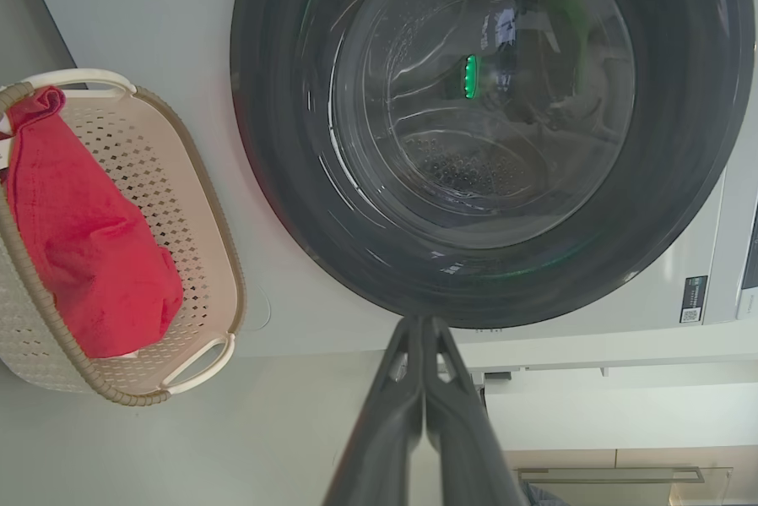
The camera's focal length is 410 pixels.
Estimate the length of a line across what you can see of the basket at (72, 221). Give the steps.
True span ≈ 27.3 cm
Edge pixels: (11, 85), (155, 402)
Span in the image = √((155 - 11)² + (402 - 85)²) = 348 px
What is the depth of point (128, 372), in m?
0.404
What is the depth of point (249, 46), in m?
0.405
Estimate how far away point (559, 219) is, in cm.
47.3
